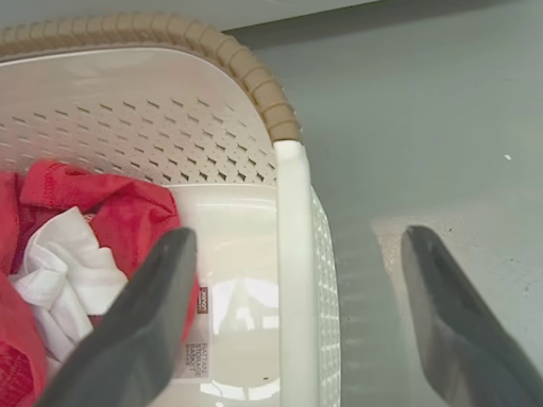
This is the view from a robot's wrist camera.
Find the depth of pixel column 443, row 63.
Approximately 30.0 centimeters.
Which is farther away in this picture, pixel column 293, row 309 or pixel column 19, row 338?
Pixel column 19, row 338.
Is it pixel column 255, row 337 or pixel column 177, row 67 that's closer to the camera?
Pixel column 177, row 67.
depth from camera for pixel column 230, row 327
Approximately 30.2 centimeters.
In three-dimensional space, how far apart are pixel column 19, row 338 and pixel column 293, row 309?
Approximately 15.3 centimeters.
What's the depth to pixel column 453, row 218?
Approximately 27.7 centimeters.
